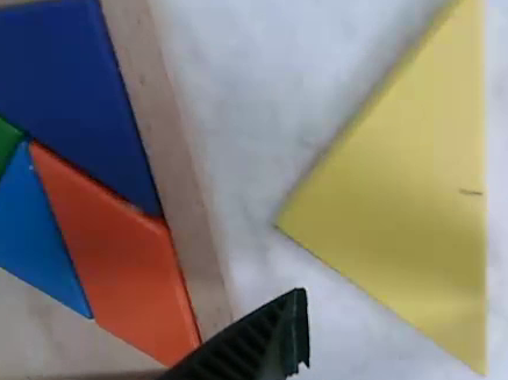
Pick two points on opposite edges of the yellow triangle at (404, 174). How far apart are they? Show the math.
Actual size ≈ 3.9 cm
Edge pixels: (307, 174), (485, 174)
Size in pixels = 485 - 307 = 178 px
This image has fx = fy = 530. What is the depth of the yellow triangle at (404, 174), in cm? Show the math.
Distance = focal length * actual size / size in pixels = 530 * 3.9 / 178 = 11.6 cm
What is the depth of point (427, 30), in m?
0.11
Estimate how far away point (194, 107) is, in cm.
11.9
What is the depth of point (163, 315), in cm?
13.9
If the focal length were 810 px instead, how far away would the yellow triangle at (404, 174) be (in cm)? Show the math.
Distance = focal length * actual size / size in pixels = 810 * 3.9 / 178 = 17.7 cm
